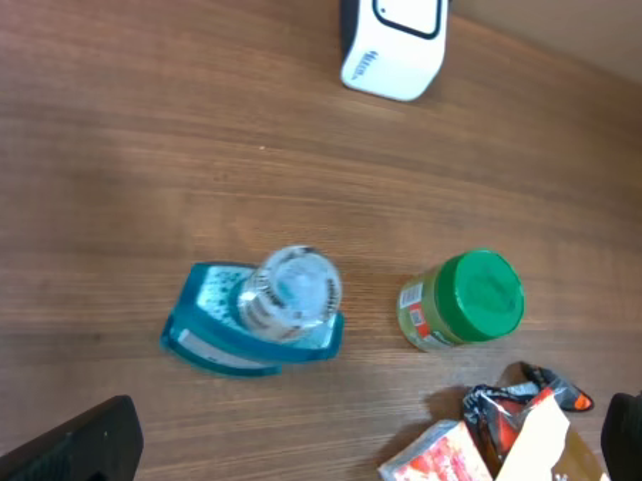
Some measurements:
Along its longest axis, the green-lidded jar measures 0.100 m.
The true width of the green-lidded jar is 0.059 m.
